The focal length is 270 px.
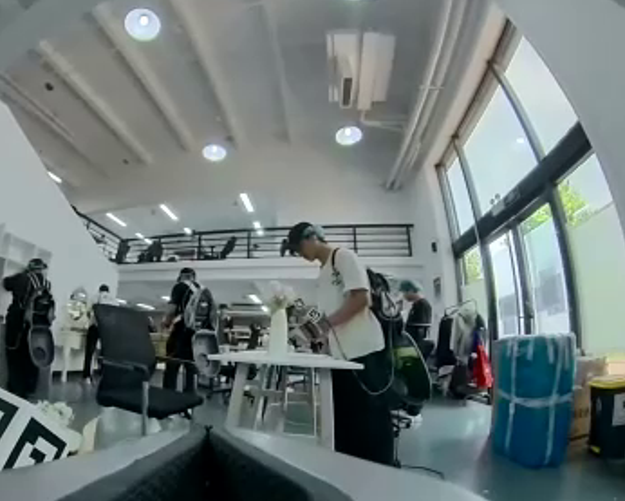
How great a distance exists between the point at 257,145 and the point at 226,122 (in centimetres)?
101.2

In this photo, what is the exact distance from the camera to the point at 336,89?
15.176 feet

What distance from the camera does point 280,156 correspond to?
6296mm

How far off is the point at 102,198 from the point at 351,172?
6.25 meters

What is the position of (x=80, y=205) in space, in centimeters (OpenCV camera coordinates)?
(-607.2, -151.2, 567.7)

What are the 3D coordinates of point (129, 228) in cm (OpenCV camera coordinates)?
(-475.2, -74.0, 620.4)

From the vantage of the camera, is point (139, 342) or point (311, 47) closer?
point (139, 342)

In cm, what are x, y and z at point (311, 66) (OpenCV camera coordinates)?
(16.7, -321.3, 462.2)

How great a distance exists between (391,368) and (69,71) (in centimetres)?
638.0

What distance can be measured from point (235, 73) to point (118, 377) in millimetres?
5313

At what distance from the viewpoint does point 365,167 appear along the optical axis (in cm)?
630.8

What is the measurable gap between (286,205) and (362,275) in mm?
4854

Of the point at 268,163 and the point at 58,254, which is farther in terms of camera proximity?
the point at 268,163

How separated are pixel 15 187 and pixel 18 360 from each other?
232.7cm

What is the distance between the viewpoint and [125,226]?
20.262 feet

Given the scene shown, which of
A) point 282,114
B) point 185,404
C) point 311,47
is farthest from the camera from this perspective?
point 282,114

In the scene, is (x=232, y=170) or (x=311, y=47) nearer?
(x=311, y=47)

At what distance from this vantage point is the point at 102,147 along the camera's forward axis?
17.359 feet

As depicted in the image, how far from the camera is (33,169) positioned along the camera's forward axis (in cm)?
255.6

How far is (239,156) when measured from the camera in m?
6.26

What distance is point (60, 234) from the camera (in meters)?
3.03

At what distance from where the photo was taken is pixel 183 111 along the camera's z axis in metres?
5.23

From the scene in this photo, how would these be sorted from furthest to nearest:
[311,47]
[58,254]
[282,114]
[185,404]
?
[282,114], [311,47], [58,254], [185,404]
